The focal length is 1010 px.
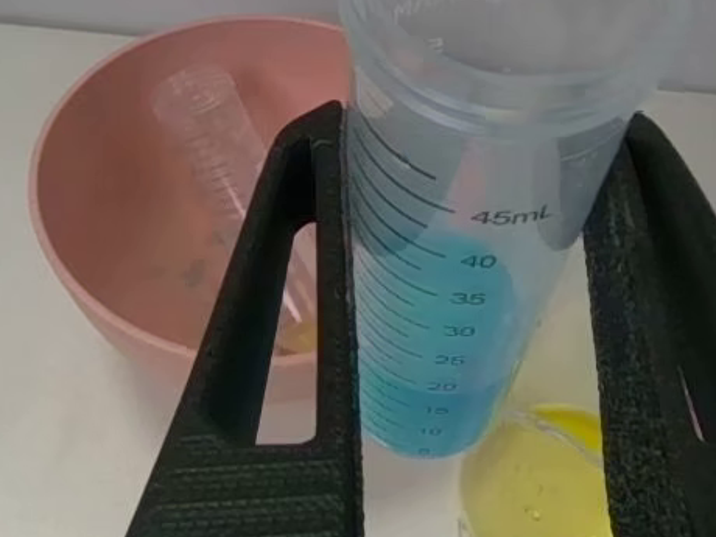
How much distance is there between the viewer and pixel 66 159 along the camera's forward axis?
34.1 centimetres

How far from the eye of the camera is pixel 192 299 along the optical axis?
0.379 meters

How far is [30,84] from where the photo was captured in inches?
17.62

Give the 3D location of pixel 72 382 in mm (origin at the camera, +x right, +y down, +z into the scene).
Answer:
(-104, 40, 373)

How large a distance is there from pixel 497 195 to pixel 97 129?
27.3 centimetres

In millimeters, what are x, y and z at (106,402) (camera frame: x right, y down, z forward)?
(-90, 47, 369)

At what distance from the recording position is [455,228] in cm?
11.2

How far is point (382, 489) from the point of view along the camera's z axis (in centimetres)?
35.8

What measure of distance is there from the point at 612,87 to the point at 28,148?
374 millimetres

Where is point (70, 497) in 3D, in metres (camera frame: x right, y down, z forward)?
(-0.096, 0.076, 0.348)

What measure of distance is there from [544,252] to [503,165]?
0.067ft

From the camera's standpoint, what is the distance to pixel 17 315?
0.385m

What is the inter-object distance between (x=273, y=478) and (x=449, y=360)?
0.207 ft

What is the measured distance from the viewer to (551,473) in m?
0.357

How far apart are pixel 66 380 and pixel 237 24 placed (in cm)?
14.5

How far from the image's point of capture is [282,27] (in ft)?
1.223

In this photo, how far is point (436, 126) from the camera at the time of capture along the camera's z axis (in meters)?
0.100

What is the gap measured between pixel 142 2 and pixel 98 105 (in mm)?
116
